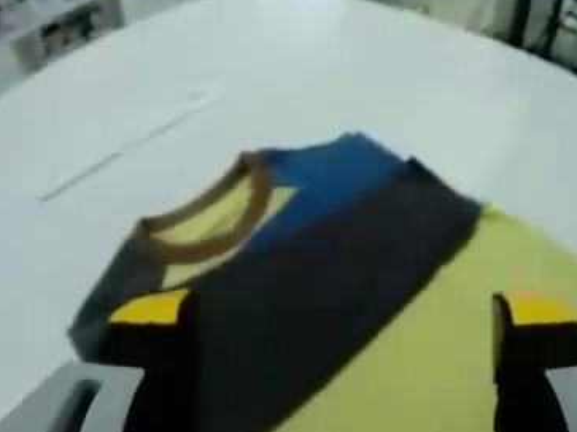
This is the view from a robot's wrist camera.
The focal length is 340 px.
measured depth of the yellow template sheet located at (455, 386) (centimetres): 17.7
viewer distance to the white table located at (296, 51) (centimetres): 49.2
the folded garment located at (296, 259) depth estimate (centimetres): 25.3
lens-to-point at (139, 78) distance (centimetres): 50.6
